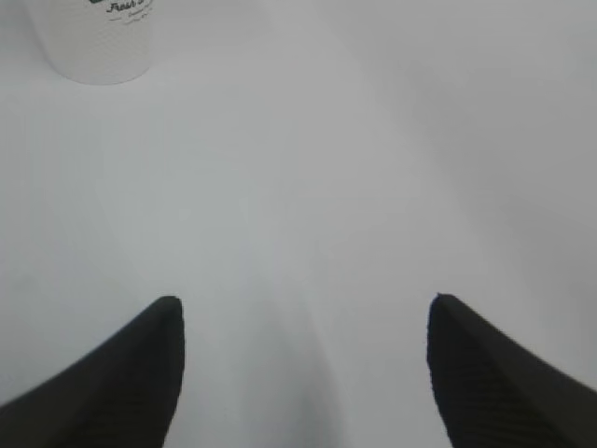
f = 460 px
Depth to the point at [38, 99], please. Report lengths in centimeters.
24.6 centimeters
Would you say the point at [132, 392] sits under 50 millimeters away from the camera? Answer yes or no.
no
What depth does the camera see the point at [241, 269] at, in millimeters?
202 millimeters
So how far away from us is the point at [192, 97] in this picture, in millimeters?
268 millimeters
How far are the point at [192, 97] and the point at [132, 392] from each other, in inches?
8.3 inches
